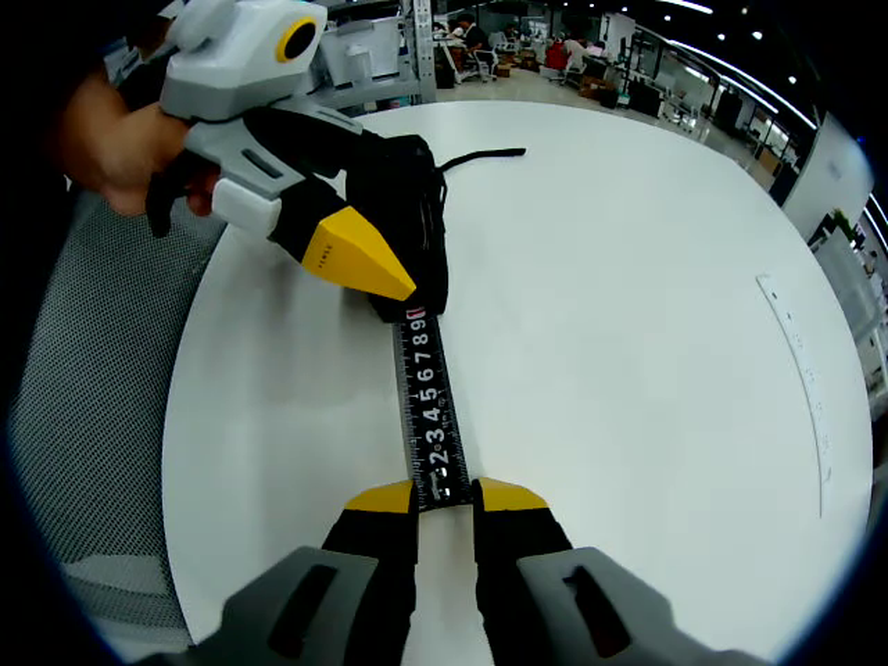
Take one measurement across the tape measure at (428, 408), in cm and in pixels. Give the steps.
Physical size ≈ 2.3 cm
Opposite edges: (401, 414), (453, 403)
Apparent size = √((453 - 401)² + (414 - 403)²) = 53 px
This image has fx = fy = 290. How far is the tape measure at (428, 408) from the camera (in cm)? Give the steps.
Distance from the camera = focal length · physical size / apparent size = 290 · 2.3 / 53 = 12.6 cm
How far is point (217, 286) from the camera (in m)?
0.195
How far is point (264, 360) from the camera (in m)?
0.158
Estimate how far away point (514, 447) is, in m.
0.131
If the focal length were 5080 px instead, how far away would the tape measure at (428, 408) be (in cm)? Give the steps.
Distance from the camera = focal length · physical size / apparent size = 5080 · 2.3 / 53 = 220.5 cm
